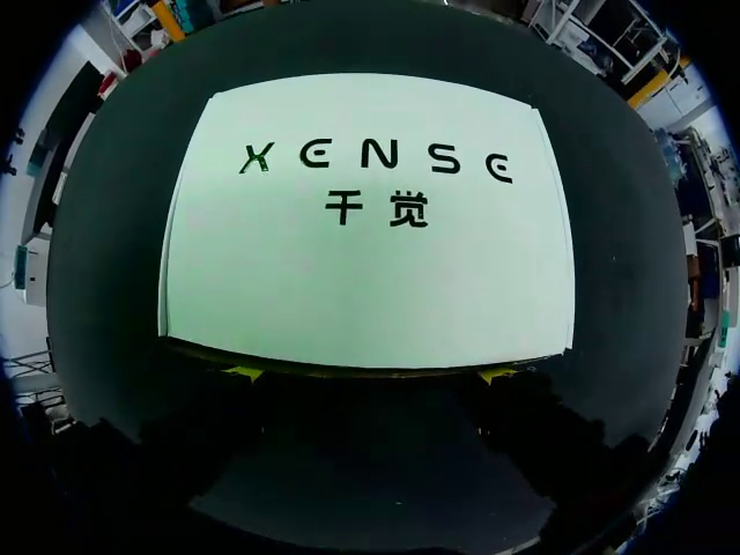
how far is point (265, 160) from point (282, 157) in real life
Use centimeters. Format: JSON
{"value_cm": 0.8}

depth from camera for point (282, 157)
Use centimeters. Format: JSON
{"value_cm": 8.6}

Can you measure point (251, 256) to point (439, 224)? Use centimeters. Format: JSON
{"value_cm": 6.9}

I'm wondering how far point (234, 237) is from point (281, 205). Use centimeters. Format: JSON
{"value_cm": 2.3}

